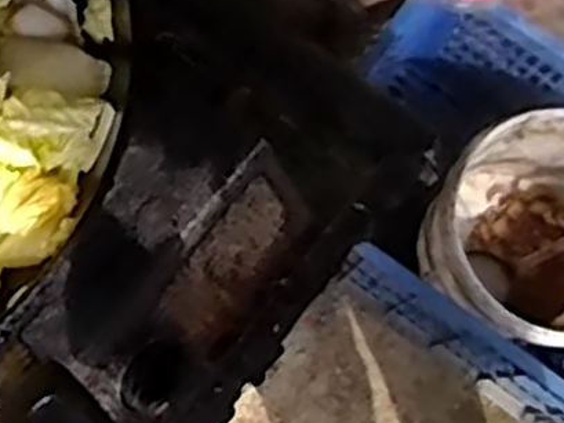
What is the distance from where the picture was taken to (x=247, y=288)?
0.61 meters

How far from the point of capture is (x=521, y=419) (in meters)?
1.33

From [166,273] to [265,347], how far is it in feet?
0.42

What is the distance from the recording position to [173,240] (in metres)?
0.56

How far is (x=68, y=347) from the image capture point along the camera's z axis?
54.4 centimetres

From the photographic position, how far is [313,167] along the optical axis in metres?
0.68

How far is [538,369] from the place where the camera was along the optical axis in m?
1.08

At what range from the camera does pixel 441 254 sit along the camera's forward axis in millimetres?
1123

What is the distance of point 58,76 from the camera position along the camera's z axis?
0.48 meters

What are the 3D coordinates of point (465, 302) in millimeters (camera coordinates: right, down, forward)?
(208, 103, 1134)

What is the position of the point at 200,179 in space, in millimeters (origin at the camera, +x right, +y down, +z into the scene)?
(-47, -19, 567)

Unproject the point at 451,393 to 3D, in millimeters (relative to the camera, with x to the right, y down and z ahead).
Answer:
(228, 244, 1344)

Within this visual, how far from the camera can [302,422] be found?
4.408 ft
